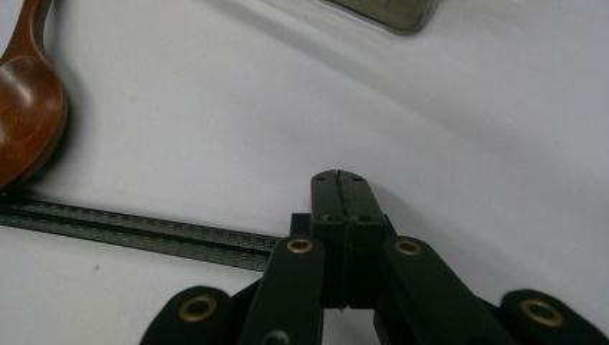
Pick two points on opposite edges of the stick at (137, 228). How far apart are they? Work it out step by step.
Physical size ≈ 1.1 cm
Edge pixels: (134, 247), (140, 216)
Size in pixels = √((140 - 134)² + (247 - 216)²) = 32 px
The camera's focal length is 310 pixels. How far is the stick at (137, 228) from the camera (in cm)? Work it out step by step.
Depth = focal length · physical size / size in pixels = 310 · 1.1 / 32 = 10.7 cm
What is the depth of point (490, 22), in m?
0.14
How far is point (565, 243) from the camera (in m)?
0.10
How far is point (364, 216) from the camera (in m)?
0.07
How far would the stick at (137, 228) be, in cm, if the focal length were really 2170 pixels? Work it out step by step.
Depth = focal length · physical size / size in pixels = 2170 · 1.1 / 32 = 74.6 cm
